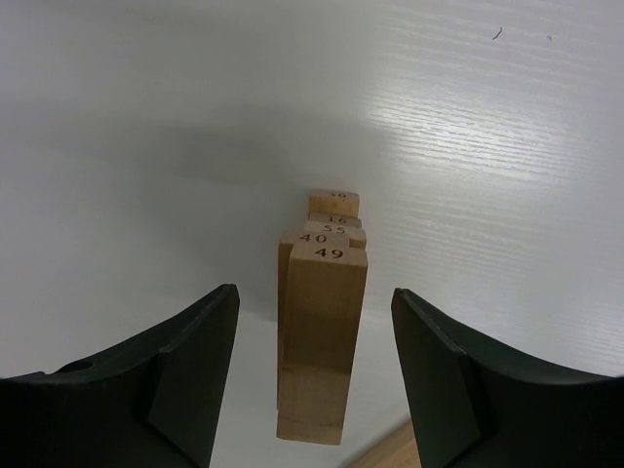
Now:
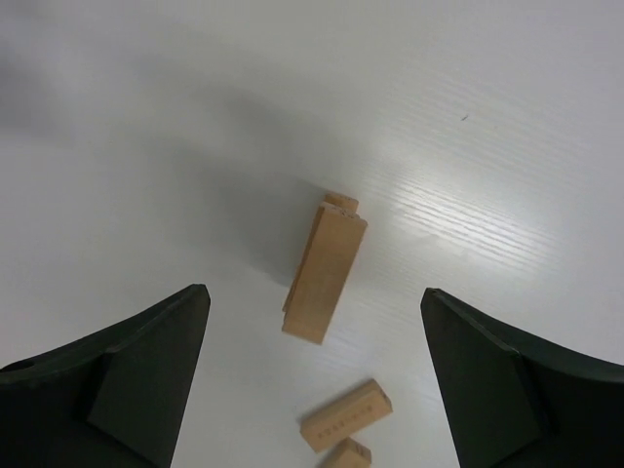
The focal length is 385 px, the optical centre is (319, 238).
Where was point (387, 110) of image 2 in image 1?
[376, 50]
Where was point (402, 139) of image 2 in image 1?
[407, 90]
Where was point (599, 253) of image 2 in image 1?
out of view
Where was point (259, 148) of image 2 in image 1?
[204, 149]
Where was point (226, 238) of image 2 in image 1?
[195, 278]
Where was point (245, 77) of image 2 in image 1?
[154, 49]
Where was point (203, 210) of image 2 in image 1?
[154, 248]
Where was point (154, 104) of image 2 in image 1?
[42, 120]
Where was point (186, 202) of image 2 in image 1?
[129, 243]
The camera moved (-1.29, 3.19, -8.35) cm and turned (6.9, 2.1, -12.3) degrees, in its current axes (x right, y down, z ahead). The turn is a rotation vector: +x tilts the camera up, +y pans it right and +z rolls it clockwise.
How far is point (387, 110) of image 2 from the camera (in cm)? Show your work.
In image 1: (376, 50)
Lens distortion: small
Without the rotation = (376, 50) rotated by (-6.9, -2.1, 12.3) degrees = (391, 119)
Parallax in y = 119 - 110 = 9 px, too small to triangulate
Depth by eye ≈ 26.4 cm
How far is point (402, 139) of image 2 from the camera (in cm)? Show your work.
In image 1: (407, 90)
Lens distortion: small
Without the rotation = (407, 90) rotated by (-6.9, -2.1, 12.3) degrees = (413, 161)
Parallax in y = 161 - 139 = 22 px
Pixels from centre = 161 - 238 = -77 px
Depth = (focal length · move down - pixels from centre · move ahead) / parallax = (385 · 3.19 - (-77) · (-8.35)) / 22 = (1228.15 - 642.95) / 22 = 585.2 / 22 = 26.6 cm
